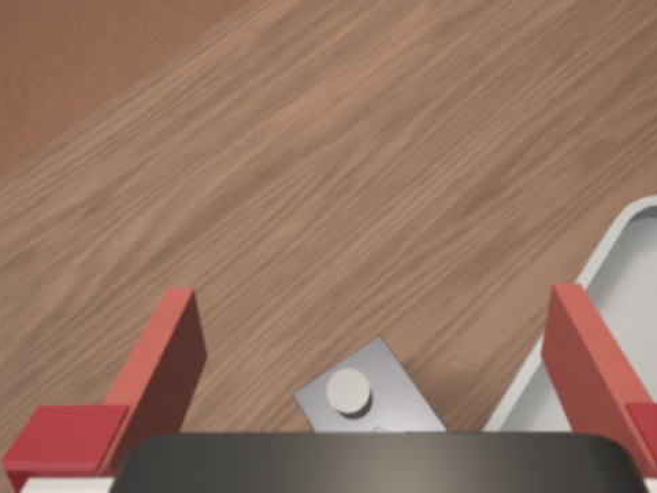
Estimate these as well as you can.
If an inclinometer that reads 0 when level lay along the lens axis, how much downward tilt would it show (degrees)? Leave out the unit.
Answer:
65
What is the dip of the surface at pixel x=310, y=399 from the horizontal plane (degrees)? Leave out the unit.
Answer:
0
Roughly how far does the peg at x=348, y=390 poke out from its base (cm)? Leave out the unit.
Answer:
3
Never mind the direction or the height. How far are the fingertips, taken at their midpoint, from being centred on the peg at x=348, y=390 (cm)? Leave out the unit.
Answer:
2
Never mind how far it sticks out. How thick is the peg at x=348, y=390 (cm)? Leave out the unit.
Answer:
2
